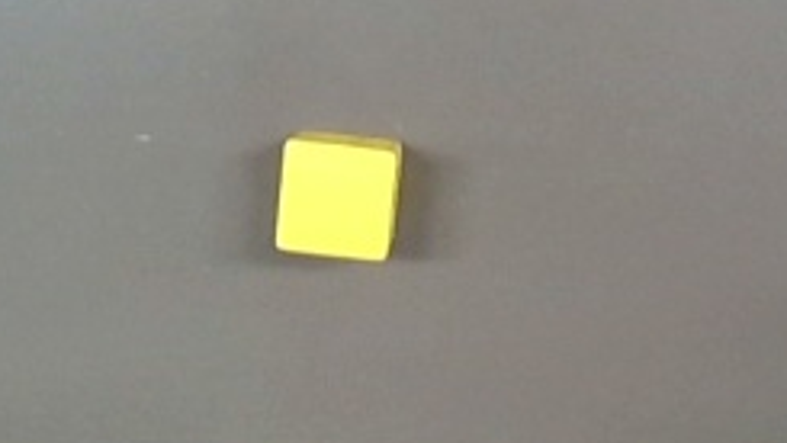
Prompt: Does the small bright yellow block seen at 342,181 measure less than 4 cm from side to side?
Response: No

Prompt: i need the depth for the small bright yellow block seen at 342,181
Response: About 54.3 cm

